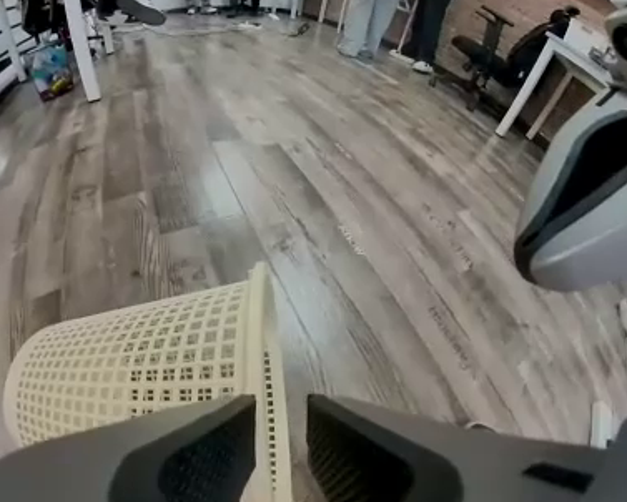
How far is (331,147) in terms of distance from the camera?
0.766m

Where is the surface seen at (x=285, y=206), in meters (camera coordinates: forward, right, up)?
(0.561, -0.063, 0.101)

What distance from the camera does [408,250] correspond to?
569 millimetres

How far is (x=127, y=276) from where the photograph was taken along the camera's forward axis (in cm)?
37.2

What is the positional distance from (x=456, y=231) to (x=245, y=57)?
1.495 metres

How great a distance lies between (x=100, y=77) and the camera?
0.914 m

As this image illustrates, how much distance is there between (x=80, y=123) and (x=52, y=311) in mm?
757

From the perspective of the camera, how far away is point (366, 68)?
5.252 ft

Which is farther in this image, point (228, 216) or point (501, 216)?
point (501, 216)

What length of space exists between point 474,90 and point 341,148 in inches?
77.48

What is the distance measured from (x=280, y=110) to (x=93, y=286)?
82.7cm

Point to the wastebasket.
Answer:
[125, 363]

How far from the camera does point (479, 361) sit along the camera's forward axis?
43.9 centimetres

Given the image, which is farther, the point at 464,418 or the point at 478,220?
the point at 478,220

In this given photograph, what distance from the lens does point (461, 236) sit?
65.4 centimetres

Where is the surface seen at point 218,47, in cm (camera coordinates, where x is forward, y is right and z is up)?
(139.3, -59.9, 141.4)

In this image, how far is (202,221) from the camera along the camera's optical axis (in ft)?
1.581

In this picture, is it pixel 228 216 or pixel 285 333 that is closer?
pixel 285 333
